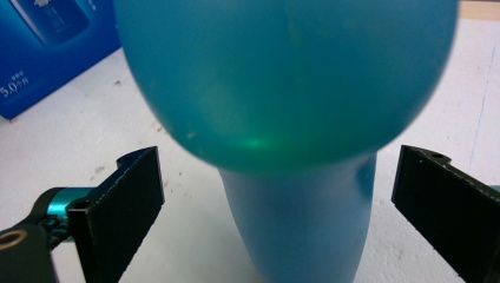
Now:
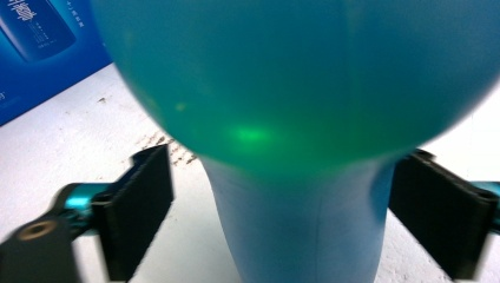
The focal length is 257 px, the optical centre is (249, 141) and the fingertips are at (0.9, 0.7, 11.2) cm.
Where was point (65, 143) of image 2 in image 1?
[86, 125]
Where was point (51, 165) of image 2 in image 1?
[75, 146]
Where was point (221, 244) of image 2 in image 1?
[231, 222]
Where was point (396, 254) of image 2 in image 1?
[395, 231]
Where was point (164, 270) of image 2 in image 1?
[181, 241]
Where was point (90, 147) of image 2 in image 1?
[109, 129]
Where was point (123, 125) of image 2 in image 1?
[139, 108]
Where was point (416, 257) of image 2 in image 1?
[413, 234]
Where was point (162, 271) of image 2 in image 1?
[179, 242]
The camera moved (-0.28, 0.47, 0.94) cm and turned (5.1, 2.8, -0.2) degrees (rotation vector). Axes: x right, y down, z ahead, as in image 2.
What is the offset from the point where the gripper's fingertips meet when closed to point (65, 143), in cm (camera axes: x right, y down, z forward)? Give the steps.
In image 1: (86, 125)
Lens distortion: small
Without the rotation = (86, 125) rotated by (-5.1, -2.8, 0.2) degrees = (68, 147)
Parallax in y = 147 - 143 = 4 px, too small to triangulate
Depth ≈ 26.8 cm
Right of the camera ≈ -19.4 cm
Down from the camera ≈ 0.2 cm
From the fingertips = (right, down, depth) - fingertips = (-19.4, 0.2, 26.8) - (0.9, 0.7, 11.2) = (-20.3, -0.5, 15.6) cm
Between the fingers? no
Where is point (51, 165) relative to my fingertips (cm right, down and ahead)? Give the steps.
In image 1: (75, 146)
Lens distortion: small
Without the rotation = (75, 146) rotated by (-5.1, -2.8, 0.2) degrees = (55, 169)
Parallax in x = 55 - 51 = 4 px, too small to triangulate
Depth ≈ 24.6 cm
Right of the camera ≈ -19.2 cm
Down from the camera ≈ 2.4 cm
From the fingertips = (right, down, depth) - fingertips = (-19.2, 2.4, 24.6) - (0.9, 0.7, 11.2) = (-20.1, 1.7, 13.4) cm
Between the fingers? no
